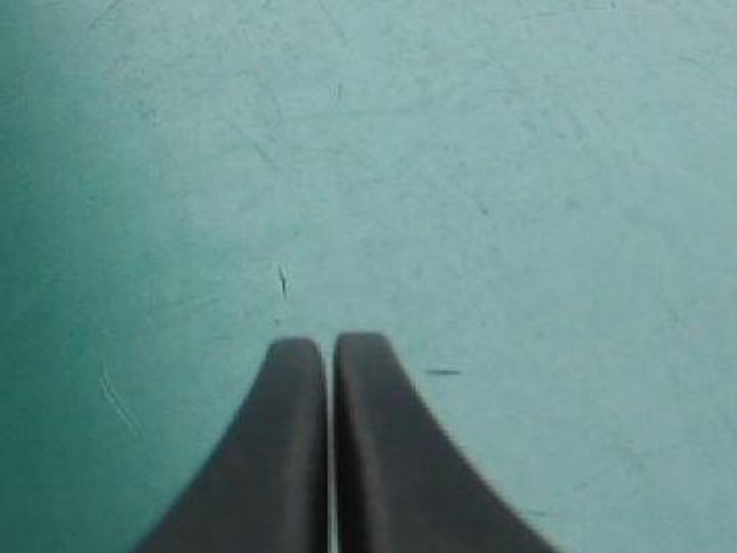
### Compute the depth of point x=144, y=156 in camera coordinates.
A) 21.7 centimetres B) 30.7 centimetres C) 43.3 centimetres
B

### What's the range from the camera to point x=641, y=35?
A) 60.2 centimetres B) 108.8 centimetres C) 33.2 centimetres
C

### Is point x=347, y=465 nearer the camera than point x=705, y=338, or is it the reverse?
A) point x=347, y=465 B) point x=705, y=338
A

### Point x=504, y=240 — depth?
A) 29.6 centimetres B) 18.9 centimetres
A

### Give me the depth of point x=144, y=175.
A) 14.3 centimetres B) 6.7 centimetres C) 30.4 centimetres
C

